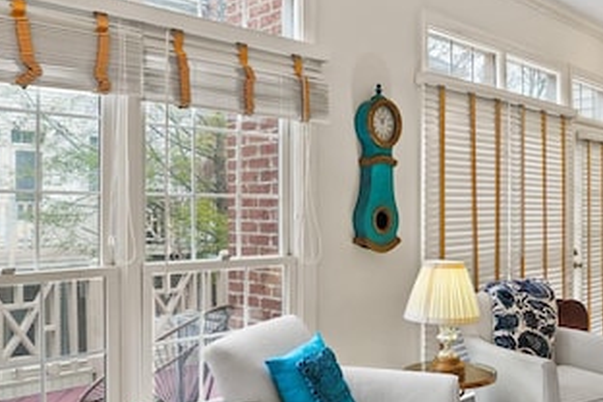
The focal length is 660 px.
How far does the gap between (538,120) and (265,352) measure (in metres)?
2.97

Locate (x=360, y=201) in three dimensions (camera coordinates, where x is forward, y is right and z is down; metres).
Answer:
(3.26, 0.30, 0.01)

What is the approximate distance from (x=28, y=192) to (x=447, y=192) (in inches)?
89.9

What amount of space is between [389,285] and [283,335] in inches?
38.8

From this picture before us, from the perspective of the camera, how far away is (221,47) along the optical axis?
272 cm

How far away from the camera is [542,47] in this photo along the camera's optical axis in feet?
15.2

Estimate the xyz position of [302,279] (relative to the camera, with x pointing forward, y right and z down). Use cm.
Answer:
(305, 1, 36)

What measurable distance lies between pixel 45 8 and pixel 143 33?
1.12 feet

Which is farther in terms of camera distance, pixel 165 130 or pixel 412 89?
pixel 412 89

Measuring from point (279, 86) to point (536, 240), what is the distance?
2464mm

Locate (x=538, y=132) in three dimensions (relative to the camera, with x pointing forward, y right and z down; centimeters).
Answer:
(455, 168, -49)

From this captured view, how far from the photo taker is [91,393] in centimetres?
247

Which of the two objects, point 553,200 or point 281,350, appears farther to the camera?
point 553,200

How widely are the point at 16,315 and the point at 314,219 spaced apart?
1303 mm

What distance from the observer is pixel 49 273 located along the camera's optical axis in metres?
2.33

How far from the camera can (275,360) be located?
95.4 inches

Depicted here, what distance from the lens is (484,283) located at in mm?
3987

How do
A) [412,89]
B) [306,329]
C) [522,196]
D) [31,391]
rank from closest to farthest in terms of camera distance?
1. [31,391]
2. [306,329]
3. [412,89]
4. [522,196]

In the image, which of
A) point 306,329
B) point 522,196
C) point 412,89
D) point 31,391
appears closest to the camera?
point 31,391

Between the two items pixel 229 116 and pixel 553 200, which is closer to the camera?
pixel 229 116

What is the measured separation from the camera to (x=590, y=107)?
541 cm

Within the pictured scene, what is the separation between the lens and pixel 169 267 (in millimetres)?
2644

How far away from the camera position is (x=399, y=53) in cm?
352
